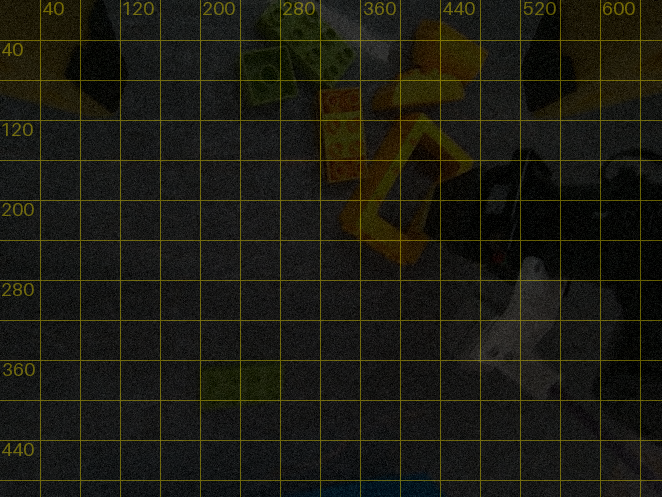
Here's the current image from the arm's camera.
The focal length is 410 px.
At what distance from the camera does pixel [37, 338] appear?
26.0cm.
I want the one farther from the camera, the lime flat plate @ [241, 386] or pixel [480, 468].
Pixel [480, 468].
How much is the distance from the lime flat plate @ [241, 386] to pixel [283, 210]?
13.9cm.
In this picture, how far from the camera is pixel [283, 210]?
30.3cm.
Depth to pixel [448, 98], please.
29.9cm.
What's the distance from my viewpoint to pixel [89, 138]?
24.7cm.
